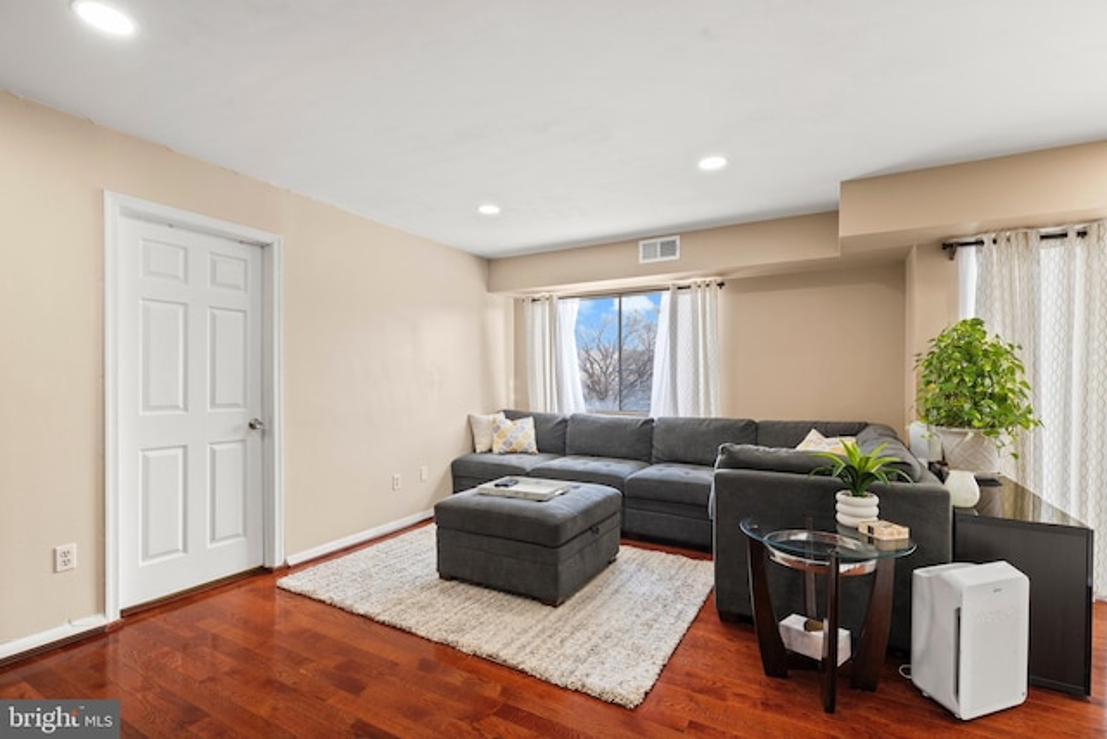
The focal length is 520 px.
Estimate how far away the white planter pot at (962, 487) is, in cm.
227.9
